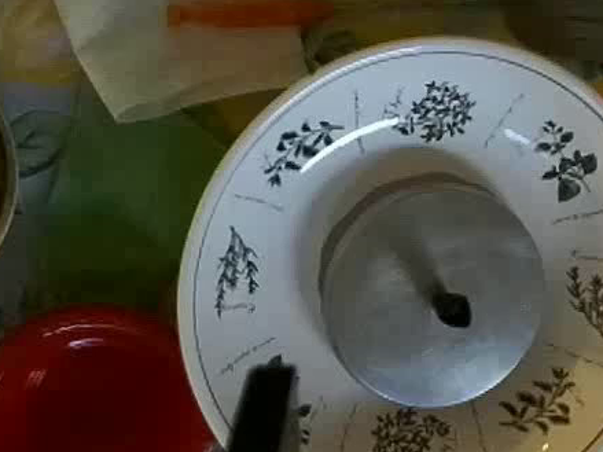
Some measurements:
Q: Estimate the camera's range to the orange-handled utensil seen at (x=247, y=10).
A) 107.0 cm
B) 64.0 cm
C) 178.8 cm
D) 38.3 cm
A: B
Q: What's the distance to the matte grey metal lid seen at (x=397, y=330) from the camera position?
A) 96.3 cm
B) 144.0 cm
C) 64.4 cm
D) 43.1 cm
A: C
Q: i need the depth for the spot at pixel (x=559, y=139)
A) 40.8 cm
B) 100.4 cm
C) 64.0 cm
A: C
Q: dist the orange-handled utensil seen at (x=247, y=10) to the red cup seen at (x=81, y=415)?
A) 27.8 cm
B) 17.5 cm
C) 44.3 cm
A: A
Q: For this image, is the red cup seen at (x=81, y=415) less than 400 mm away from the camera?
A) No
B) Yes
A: A
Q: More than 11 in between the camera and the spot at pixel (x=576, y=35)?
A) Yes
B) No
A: A
